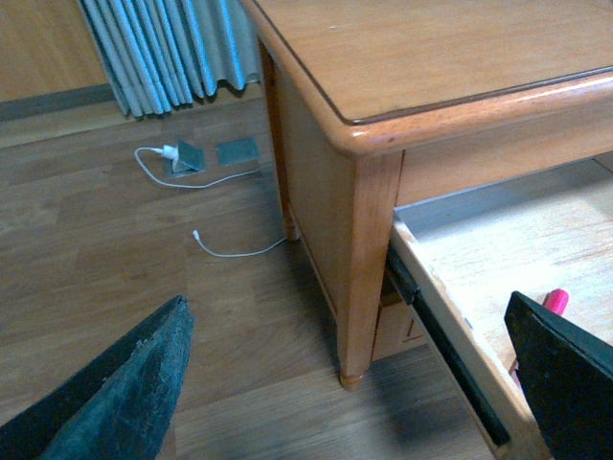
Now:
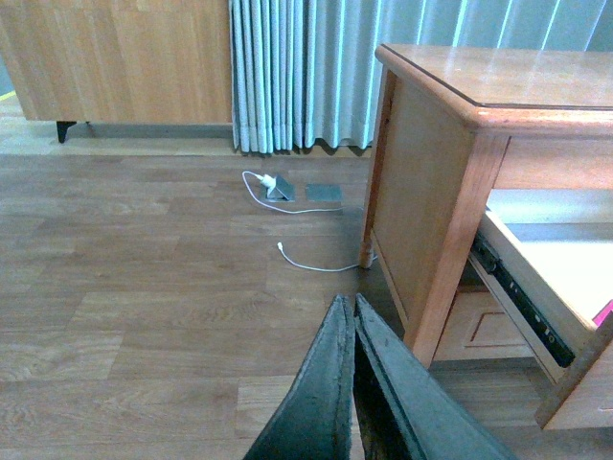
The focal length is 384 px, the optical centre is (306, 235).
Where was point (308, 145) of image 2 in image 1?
[210, 92]
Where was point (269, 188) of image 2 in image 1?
[173, 160]
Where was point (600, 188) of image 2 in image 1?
[525, 172]
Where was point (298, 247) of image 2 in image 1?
[217, 231]
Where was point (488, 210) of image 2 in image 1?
[396, 221]
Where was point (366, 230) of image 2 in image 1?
[283, 205]
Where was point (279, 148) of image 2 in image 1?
[177, 103]
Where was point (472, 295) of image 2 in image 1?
[398, 306]
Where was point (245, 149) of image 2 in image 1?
[137, 112]
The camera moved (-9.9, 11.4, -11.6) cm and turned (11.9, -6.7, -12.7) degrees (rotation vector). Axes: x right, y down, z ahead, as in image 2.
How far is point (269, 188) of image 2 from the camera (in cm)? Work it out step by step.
In image 1: (173, 160)
Lens distortion: small
Corrected for the turn = (173, 160) rotated by (-11.9, 6.7, 12.7) degrees = (234, 220)
Parallax in x = 234 - 269 = -35 px
Pixels from centre = 234 - 306 = -72 px
Depth = (focal length * move right - pixels from centre * move ahead) / parallax = (384 * (-9.9) - (-72) * (-11.6)) / (-35) = (-3801.6 - 835.2) / (-35) = -4636.8 / (-35) = 132.5 cm
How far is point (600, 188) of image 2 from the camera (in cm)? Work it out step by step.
In image 1: (525, 172)
Lens distortion: small
Corrected for the turn = (525, 172) rotated by (-11.9, 6.7, 12.7) degrees = (589, 309)
Parallax in y = 309 - 188 = 121 px
Pixels from centre = 309 - 235 = 74 px
Depth = (focal length * move down - pixels from centre * move ahead) / parallax = (384 * 11.4 - 74 * (-11.6)) / 121 = (4377.6 - (-858.4)) / 121 = 5236 / 121 = 43.3 cm
